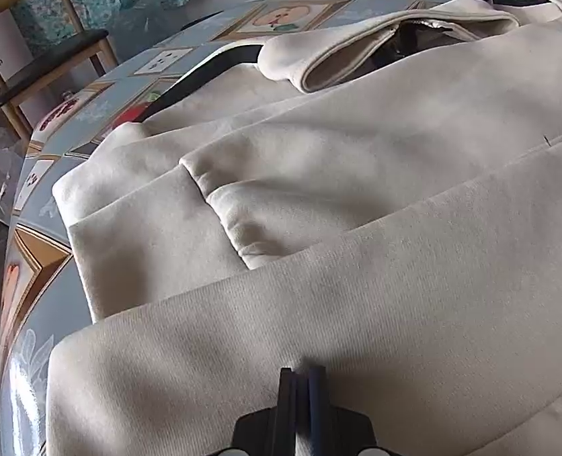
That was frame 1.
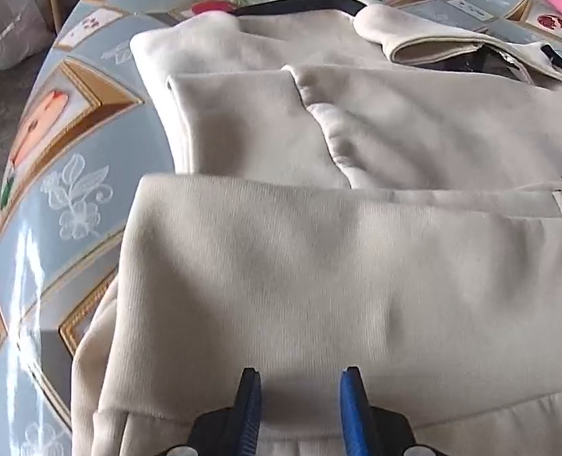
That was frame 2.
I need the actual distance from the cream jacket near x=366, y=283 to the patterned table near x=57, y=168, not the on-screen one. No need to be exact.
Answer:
About 17 cm
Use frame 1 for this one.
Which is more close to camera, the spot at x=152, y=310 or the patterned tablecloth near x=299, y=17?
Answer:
The spot at x=152, y=310
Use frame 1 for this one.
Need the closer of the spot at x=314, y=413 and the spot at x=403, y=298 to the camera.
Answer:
The spot at x=314, y=413
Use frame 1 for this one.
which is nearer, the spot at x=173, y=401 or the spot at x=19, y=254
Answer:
The spot at x=173, y=401
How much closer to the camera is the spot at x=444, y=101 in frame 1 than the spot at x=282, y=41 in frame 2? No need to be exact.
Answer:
5 cm
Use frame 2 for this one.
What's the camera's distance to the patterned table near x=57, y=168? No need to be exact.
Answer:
About 20 cm
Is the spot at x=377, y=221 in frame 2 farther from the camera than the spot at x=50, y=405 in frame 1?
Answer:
Yes
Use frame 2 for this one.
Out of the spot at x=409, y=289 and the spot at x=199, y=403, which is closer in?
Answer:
The spot at x=199, y=403
